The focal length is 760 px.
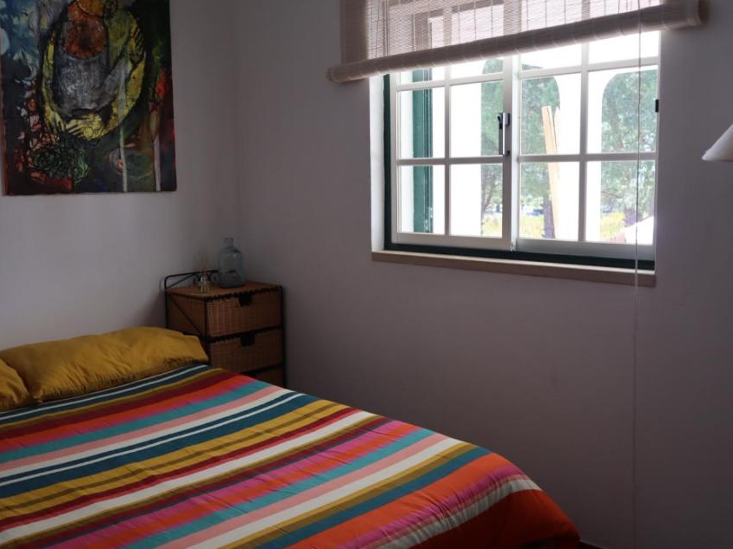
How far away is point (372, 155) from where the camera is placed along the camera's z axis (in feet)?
10.4

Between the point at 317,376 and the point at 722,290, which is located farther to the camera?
the point at 317,376

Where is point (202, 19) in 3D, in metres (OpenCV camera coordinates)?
(-0.77, -1.21, 3.62)

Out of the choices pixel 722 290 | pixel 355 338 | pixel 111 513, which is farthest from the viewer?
pixel 355 338

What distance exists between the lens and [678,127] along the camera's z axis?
2264 millimetres

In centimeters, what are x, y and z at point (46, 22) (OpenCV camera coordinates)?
(-128, -101, 309)

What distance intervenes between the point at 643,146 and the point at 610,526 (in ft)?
4.17

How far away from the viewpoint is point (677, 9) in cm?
216

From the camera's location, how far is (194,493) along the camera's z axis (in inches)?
76.3

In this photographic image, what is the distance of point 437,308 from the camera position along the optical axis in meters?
2.99

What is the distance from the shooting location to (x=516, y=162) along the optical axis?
2783mm

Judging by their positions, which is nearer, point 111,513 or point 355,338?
point 111,513

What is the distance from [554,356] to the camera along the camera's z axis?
8.66 ft

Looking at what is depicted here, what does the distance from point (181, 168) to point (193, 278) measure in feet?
1.72

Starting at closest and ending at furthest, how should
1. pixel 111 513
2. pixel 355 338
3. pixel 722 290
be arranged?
pixel 111 513 < pixel 722 290 < pixel 355 338

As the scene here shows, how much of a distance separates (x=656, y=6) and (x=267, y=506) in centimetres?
176

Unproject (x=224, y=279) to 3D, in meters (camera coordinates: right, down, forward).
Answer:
(-0.66, 0.02, 3.54)

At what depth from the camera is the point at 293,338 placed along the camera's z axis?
3635 mm

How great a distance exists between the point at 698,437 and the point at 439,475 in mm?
901

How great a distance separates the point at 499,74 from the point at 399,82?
51 cm

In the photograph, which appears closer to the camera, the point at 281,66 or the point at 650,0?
the point at 650,0

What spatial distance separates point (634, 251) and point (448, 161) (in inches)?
32.8

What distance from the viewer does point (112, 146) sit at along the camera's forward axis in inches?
131
